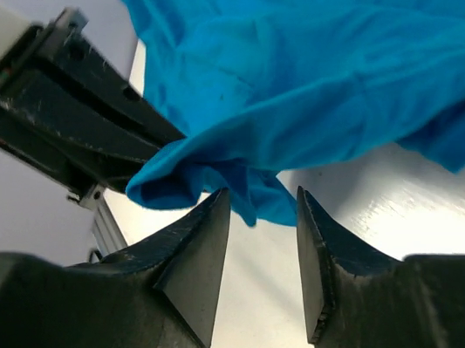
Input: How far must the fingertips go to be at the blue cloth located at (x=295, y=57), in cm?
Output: 17.1 centimetres
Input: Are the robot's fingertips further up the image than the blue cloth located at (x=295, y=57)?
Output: no
